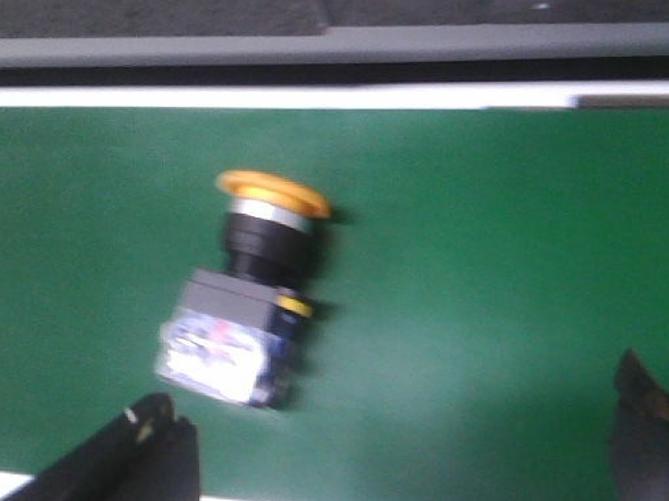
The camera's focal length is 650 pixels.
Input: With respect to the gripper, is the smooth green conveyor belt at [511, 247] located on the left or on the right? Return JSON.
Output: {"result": "right"}
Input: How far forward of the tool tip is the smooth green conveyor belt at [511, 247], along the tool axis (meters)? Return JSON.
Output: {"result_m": 0.121}
